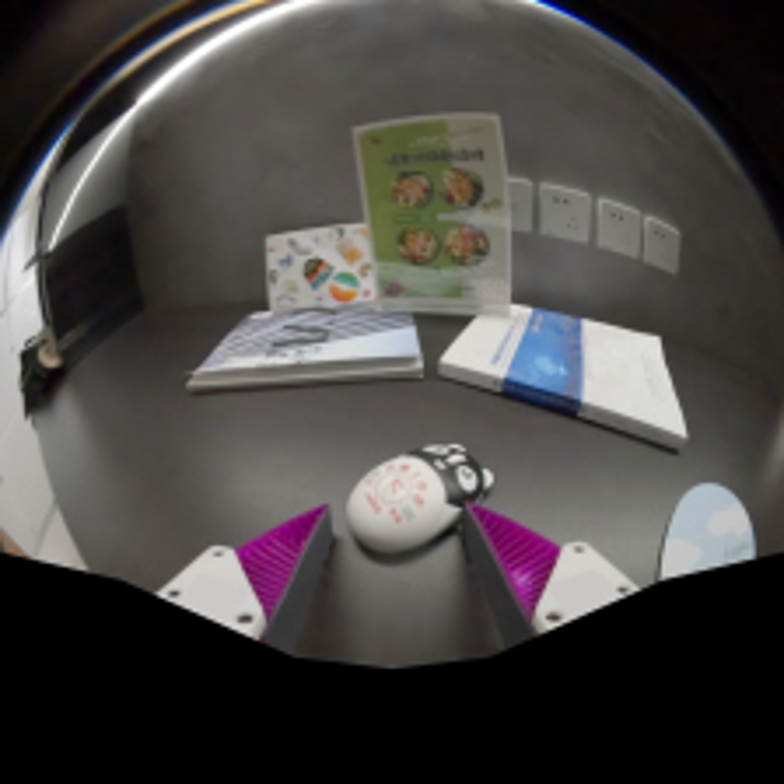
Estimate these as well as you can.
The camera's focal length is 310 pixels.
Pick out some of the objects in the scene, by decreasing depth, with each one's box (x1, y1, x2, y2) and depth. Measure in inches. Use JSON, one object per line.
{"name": "white patterned card", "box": [266, 224, 378, 312], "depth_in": 19.9}
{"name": "stacked book", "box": [186, 304, 424, 392], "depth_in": 15.6}
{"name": "white wall socket", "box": [508, 178, 536, 231], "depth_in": 14.6}
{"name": "white wall socket", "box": [539, 182, 592, 242], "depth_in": 14.5}
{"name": "green menu sign", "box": [354, 116, 511, 312], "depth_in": 14.0}
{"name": "white wall socket", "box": [598, 200, 644, 259], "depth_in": 13.5}
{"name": "stacked book", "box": [441, 304, 690, 448], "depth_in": 12.3}
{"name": "white panda mouse", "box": [346, 444, 494, 553], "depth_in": 6.9}

